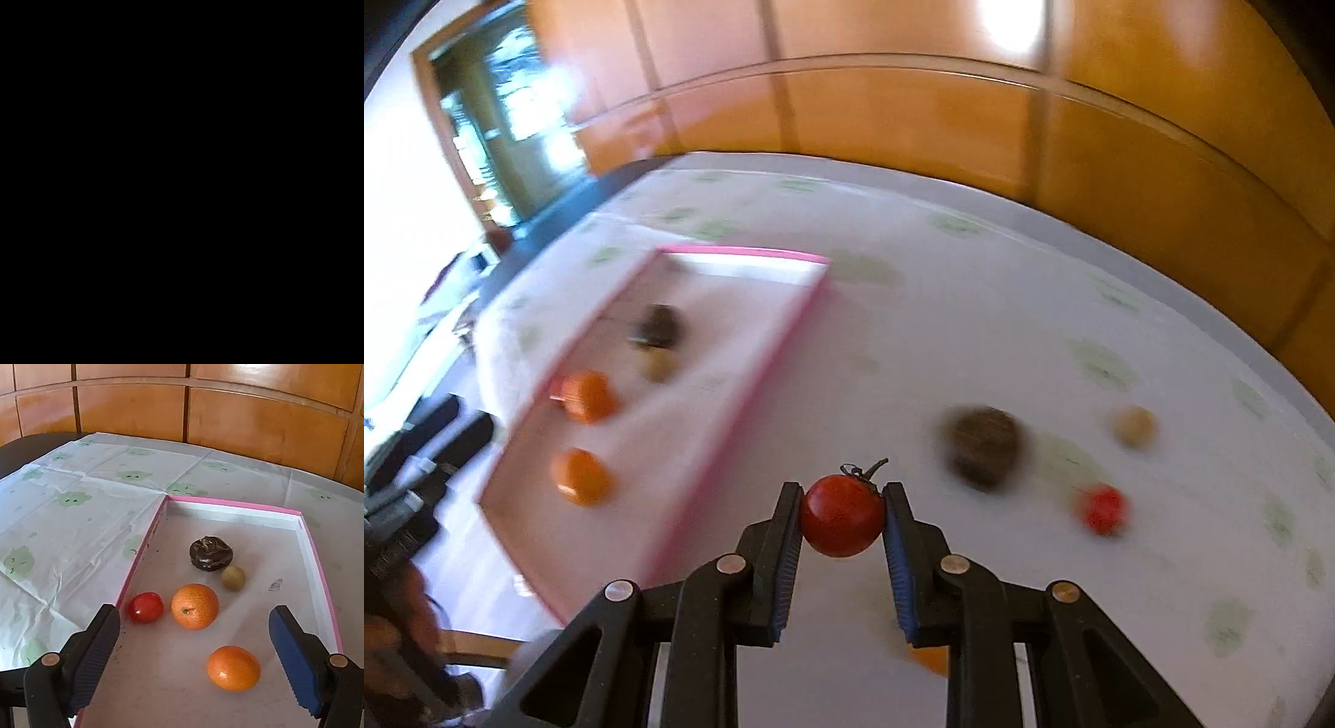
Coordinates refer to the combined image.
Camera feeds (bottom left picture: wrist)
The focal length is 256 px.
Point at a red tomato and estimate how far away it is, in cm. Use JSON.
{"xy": [146, 607], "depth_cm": 20.8}
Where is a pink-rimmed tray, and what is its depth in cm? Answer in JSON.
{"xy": [316, 567], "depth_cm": 25.0}
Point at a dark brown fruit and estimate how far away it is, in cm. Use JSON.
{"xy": [211, 554], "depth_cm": 25.8}
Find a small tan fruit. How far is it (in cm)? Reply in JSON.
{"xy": [233, 578], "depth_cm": 24.3}
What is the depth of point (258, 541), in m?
0.315
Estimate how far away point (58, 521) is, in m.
0.334
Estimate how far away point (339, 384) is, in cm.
39.1
